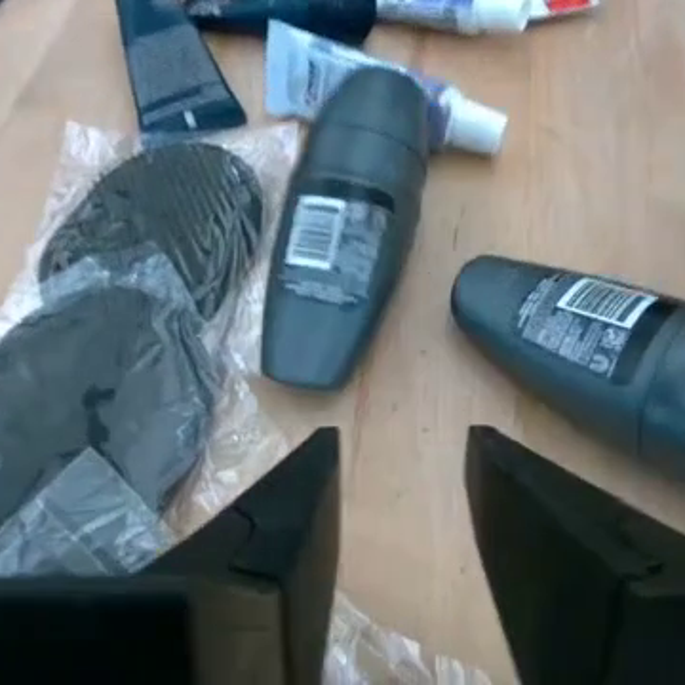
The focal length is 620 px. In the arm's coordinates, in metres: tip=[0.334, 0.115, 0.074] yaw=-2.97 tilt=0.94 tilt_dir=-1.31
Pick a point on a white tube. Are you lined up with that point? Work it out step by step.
White tube: at (311, 63)
Going straight down, the gripper lands at: (410, 559)
Error right in the picture ≈ -0.030 m
Error up in the picture ≈ 0.191 m
Picture right, in the arm's axes = (cos(yaw), sin(yaw)) = (cos(-2.97), sin(-2.97)) = (-0.985, -0.171)
Picture up, in the arm's axes = (-sin(yaw), cos(yaw)) = (0.171, -0.985)
Move = error right × picture right + error up × picture up = -0.030 × (-0.985, -0.171) + 0.191 × (0.171, -0.985) = (0.062, -0.183) m
New position = tip + move = (0.334, 0.115) + (0.062, -0.183) = (0.396, -0.068) m
Distance to move = √(0.062² + (-0.183)²) = 0.193 m
Lined up (within 0.02 m)? 0.193 ≥ 0.02, so no
